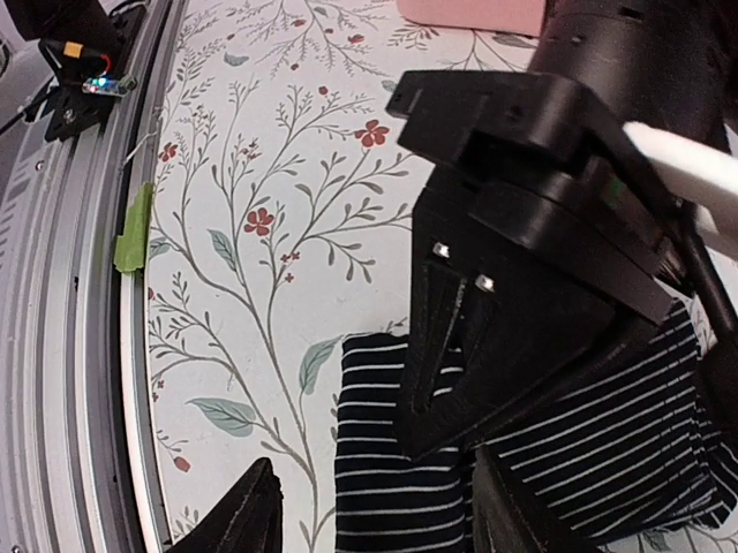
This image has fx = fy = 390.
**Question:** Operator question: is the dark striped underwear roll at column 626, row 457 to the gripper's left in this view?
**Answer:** No.

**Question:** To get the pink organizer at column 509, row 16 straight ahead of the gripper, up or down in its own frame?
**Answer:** Up.

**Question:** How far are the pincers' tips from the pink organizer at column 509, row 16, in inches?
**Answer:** 11.0 in.

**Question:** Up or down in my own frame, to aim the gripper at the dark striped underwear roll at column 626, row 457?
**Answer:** Down.

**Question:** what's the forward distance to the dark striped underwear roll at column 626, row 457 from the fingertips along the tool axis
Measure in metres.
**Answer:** 0.018 m.

